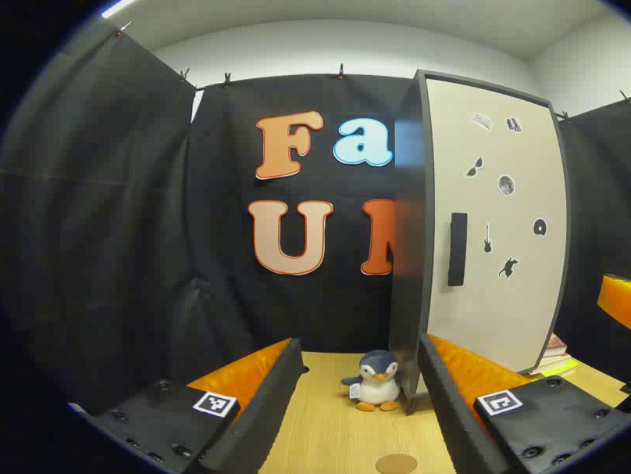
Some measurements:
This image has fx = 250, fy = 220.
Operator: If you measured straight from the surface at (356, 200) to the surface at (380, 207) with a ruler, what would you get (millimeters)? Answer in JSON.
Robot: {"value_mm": 95}
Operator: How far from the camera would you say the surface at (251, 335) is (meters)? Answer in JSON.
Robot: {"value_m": 1.031}
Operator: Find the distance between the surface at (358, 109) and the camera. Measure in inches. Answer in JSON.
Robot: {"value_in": 36.2}
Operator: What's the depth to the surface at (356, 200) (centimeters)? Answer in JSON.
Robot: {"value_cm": 89.7}
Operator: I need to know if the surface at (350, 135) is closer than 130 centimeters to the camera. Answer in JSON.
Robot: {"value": true}
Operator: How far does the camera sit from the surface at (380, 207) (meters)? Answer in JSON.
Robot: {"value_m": 0.866}
